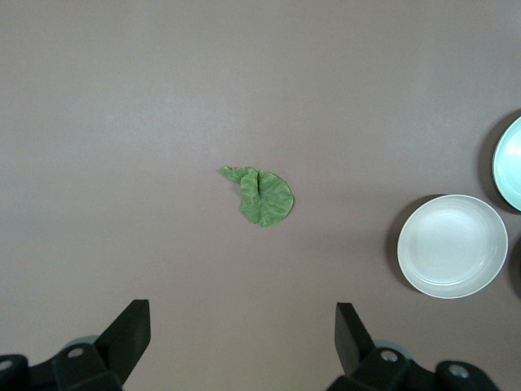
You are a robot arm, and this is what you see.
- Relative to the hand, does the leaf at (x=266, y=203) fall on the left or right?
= right
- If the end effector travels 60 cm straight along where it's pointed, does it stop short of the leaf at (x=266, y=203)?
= no
